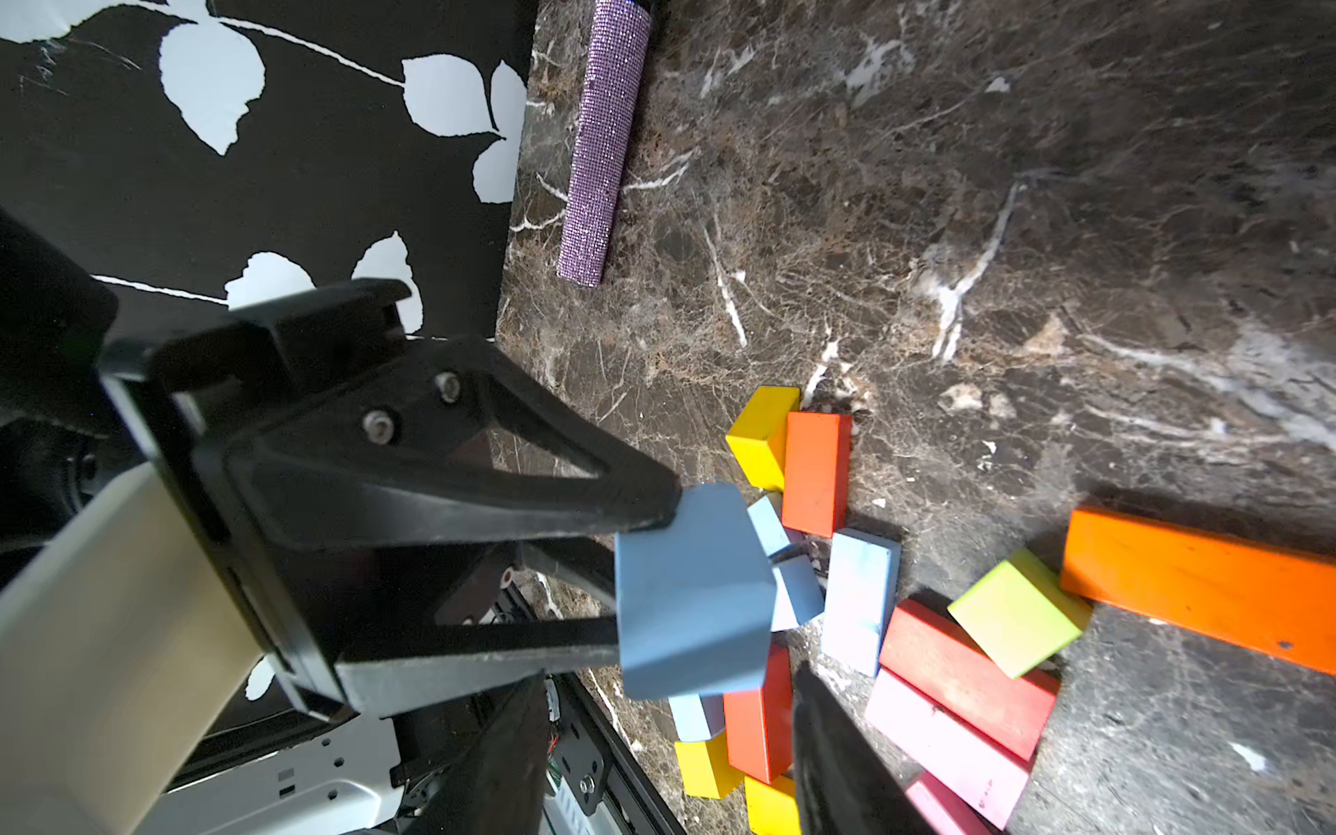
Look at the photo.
Could you tell me the width of the blue building block located at (693, 569) in centimetres? Answer in a sentence.

I'd estimate 2.9 cm.

Looking at this photo, is the red slab located at (929, 653) or the blue building block located at (693, 569) farther from where the picture was taken? Tell me briefly.

The red slab, I'd say.

